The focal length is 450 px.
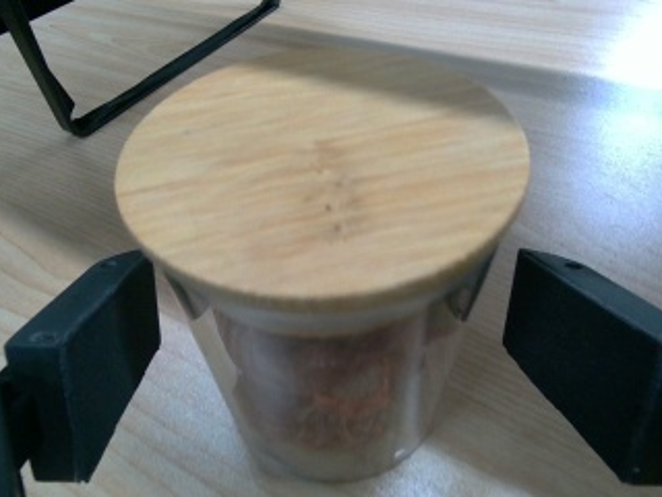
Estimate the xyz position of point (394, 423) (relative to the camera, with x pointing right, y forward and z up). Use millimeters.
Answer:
(13, 96, -37)

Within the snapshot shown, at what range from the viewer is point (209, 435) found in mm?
123

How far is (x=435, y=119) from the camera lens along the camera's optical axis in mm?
80

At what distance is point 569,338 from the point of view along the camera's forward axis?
8.4 cm

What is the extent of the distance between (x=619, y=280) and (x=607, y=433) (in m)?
0.095

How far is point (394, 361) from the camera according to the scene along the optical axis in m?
0.076

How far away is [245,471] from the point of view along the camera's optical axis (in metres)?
0.117

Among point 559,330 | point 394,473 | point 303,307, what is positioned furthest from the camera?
point 394,473

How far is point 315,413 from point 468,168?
0.052 m

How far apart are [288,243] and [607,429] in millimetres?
61

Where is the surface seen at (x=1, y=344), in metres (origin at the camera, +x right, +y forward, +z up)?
(-0.112, 0.144, -0.033)

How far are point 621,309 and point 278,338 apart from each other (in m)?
0.055

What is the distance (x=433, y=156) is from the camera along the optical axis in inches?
2.86

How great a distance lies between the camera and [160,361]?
5.44 inches

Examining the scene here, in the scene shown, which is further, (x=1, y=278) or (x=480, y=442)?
(x=1, y=278)

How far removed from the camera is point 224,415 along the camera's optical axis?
0.414ft

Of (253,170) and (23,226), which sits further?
(23,226)
